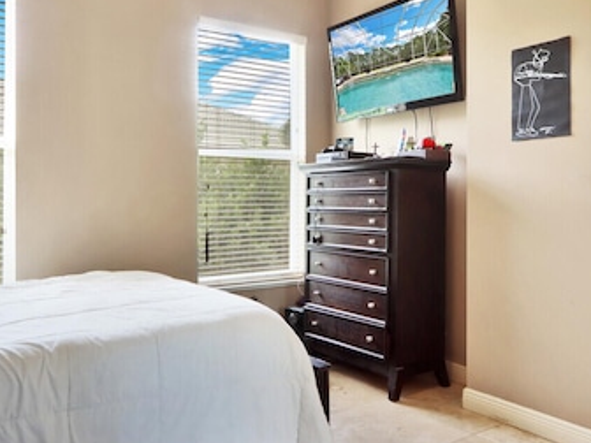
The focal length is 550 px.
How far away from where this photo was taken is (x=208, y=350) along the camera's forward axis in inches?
70.3

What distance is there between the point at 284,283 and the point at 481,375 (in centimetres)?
160

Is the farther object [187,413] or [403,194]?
[403,194]

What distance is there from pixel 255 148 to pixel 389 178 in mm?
1342

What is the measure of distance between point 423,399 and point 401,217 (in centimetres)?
98

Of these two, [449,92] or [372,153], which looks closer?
[449,92]

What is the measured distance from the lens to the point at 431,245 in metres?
3.07

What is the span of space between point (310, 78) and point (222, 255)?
147 cm

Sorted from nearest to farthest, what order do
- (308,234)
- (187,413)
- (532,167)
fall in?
(187,413)
(532,167)
(308,234)

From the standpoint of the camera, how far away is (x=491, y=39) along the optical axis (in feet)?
8.70

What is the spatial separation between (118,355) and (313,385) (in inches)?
27.1

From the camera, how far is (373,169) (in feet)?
9.85

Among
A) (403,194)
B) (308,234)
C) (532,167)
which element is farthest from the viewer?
(308,234)

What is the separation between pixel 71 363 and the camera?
159 centimetres

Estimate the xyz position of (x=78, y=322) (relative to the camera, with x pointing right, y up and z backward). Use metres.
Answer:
(-0.70, -0.32, -1.82)

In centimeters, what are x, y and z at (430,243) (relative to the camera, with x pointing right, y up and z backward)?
(75, -12, -306)

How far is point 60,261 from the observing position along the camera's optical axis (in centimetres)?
320

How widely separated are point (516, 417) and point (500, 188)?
42.0 inches

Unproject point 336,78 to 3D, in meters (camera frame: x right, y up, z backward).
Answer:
(0.30, 1.04, -3.91)

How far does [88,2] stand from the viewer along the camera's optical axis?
321 centimetres

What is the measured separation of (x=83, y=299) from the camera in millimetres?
2203

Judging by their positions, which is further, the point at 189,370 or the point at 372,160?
the point at 372,160

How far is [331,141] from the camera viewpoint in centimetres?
417
